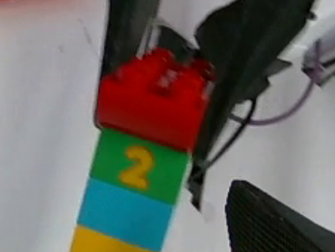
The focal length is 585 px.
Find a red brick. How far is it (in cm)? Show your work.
Pixel: (154, 99)
Edges: (102, 78), (205, 109)
Span in the image = sqrt((205 - 102)^2 + (109 - 78)^2) = 108 px
Actual span: about 3.4 cm
Depth = focal length * actual span / span in the image = 585 * 3.4 / 108 = 18.4 cm
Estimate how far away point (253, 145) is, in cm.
73.2
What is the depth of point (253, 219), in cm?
12.9
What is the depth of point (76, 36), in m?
0.615
